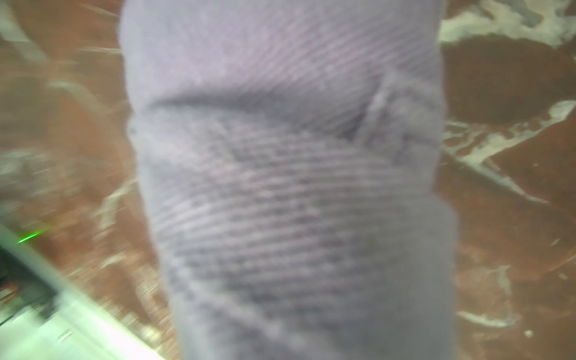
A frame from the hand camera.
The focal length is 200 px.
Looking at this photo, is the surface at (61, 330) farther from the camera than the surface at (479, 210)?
yes
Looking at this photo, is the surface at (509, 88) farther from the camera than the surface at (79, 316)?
no
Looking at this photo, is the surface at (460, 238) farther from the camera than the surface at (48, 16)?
no
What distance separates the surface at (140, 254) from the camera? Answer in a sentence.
The camera's distance to the surface at (140, 254) comes out to 222 mm.
